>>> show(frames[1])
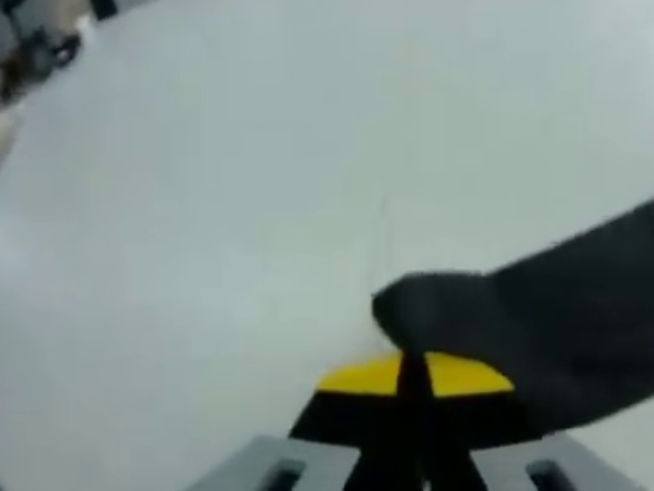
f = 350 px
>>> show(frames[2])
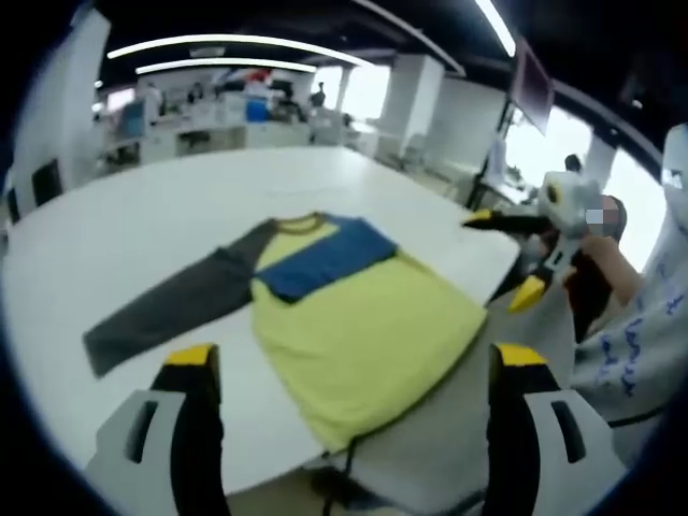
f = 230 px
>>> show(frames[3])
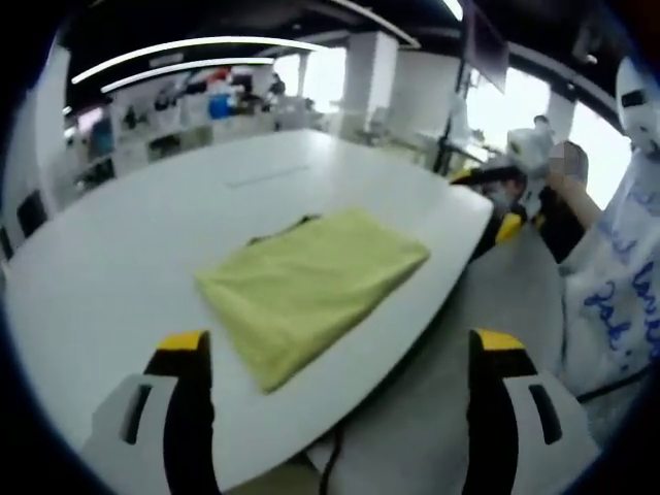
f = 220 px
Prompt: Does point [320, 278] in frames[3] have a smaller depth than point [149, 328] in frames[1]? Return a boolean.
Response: False

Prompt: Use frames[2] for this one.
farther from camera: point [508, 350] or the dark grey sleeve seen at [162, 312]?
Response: The dark grey sleeve seen at [162, 312].

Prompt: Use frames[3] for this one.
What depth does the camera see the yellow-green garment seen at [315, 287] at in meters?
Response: Approximately 0.317 meters.

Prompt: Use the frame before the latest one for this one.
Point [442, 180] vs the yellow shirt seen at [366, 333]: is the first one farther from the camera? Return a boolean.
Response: True

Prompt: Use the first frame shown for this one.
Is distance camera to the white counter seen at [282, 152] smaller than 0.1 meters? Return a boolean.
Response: False

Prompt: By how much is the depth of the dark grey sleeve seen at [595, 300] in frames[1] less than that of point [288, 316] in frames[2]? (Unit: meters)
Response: 0.152 meters.

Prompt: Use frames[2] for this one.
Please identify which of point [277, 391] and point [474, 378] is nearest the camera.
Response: Point [277, 391].

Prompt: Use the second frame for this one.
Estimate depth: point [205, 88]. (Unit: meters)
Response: Approximately 3.668 meters.

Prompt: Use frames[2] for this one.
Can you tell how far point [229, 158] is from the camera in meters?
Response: Approximately 0.844 meters.

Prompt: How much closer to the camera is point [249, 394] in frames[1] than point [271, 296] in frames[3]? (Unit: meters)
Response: 0.109 meters.

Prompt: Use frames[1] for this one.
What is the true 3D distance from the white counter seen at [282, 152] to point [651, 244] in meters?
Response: Approximately 0.280 meters.

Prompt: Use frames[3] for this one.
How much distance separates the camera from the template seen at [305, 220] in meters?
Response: Approximately 0.447 meters.

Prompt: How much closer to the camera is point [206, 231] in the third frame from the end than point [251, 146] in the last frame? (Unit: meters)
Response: 0.649 meters.

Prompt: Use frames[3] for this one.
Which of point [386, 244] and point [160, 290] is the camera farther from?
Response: Point [386, 244].

